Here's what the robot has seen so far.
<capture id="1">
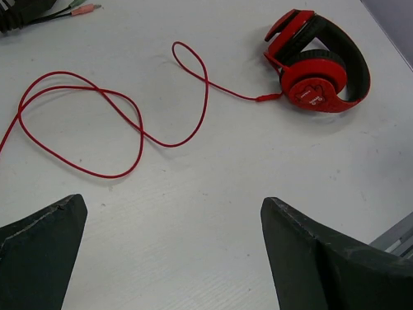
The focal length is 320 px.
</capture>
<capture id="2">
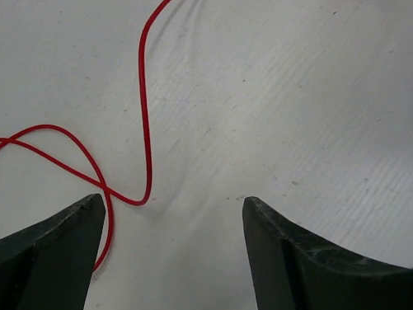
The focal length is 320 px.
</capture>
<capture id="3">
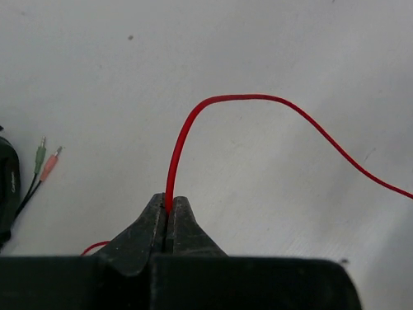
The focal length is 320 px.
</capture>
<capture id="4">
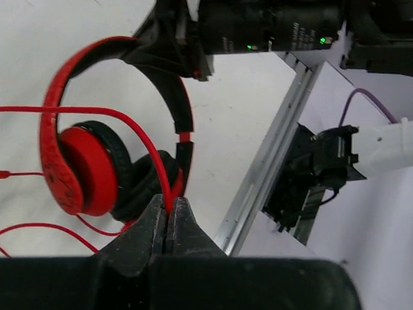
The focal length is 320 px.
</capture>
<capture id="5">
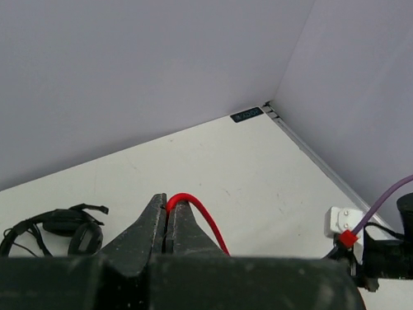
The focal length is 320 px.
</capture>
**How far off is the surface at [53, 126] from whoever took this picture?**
Approximately 65.8 centimetres.

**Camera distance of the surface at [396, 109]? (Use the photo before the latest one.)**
77.6 centimetres or so.

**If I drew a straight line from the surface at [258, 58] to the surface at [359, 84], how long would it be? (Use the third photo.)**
Best guess: 12.5 centimetres.

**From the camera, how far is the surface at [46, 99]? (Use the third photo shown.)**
40.3 centimetres, roughly.

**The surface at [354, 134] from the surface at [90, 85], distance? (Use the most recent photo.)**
Roughly 66.0 centimetres in a straight line.

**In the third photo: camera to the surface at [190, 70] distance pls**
Somewhere near 41.1 centimetres.

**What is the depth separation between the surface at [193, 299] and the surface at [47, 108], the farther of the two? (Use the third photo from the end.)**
Close to 36.8 centimetres.

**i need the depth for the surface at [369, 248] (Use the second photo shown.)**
Estimated at 18.8 centimetres.

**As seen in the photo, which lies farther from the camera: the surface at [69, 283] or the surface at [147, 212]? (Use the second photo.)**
The farther one is the surface at [147, 212].

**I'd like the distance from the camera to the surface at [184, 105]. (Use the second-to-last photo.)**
The depth is 38.1 centimetres.

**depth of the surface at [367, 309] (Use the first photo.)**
6.4 centimetres.

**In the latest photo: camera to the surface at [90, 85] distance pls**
Looks like 64.0 centimetres.

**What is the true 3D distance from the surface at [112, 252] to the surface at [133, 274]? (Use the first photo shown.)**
The distance is about 3.1 centimetres.

